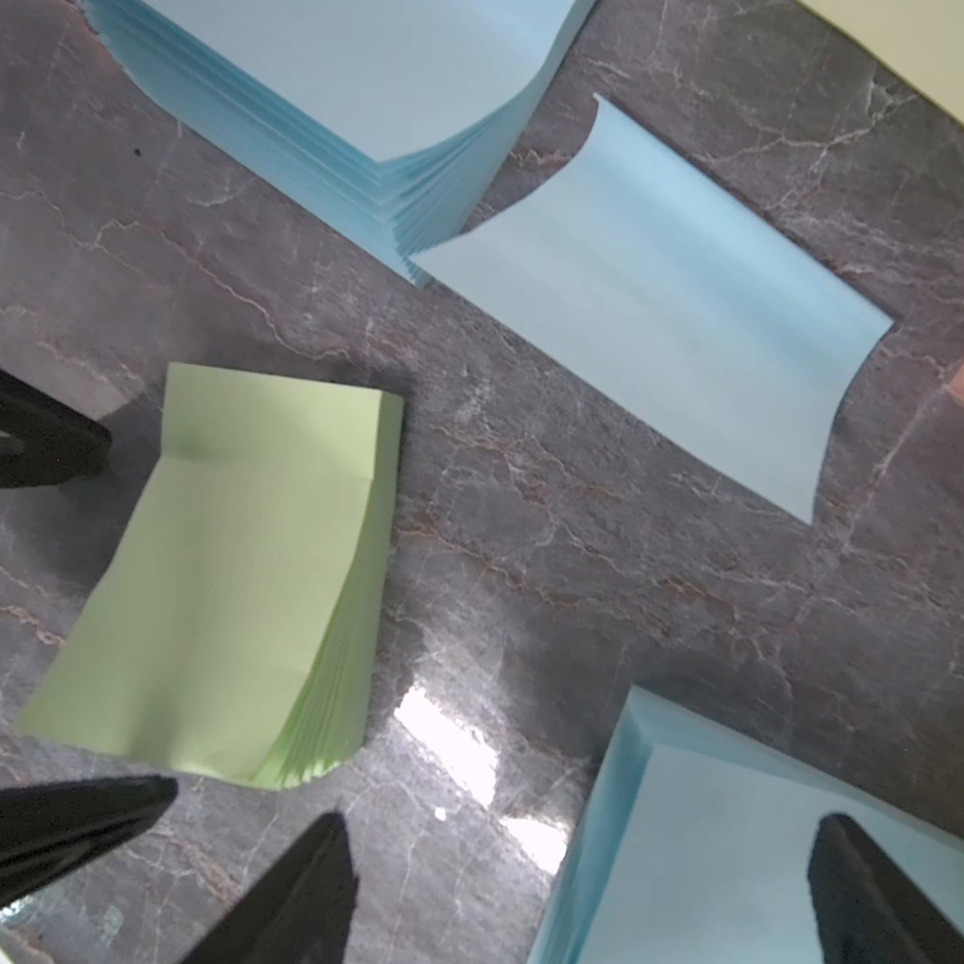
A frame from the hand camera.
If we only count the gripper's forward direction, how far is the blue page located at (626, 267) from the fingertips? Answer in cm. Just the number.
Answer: 8
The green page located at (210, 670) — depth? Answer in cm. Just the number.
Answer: 13
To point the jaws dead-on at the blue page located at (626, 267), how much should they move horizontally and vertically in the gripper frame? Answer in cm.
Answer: right by 1, up by 7
